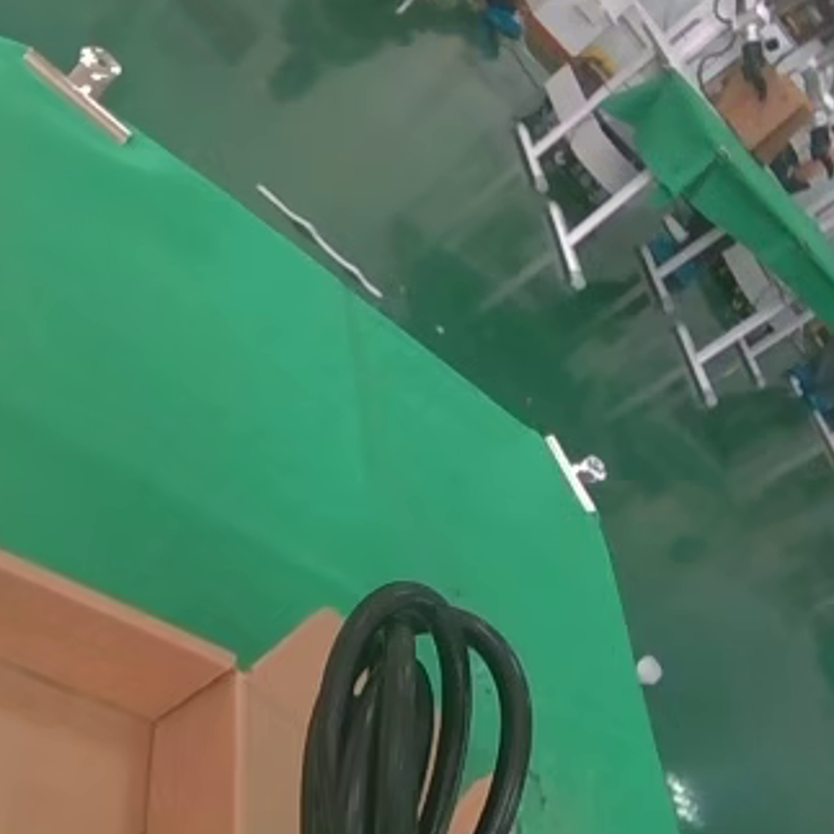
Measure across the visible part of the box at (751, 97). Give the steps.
Physical size ~ 37.5 cm
Edges: (726, 71), (793, 139)
Apparent size = sqrt((793 - 726)**2 + (139 - 71)**2) = 95 px
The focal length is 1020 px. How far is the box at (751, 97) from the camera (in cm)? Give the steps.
Depth = focal length * physical size / apparent size = 1020 * 37.5 / 95 = 402.6 cm
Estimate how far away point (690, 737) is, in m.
2.471
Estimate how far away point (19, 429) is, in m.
0.431
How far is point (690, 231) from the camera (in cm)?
434.3
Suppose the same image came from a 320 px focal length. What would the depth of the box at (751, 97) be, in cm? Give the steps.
Depth = focal length * physical size / apparent size = 320 * 37.5 / 95 = 126.3 cm
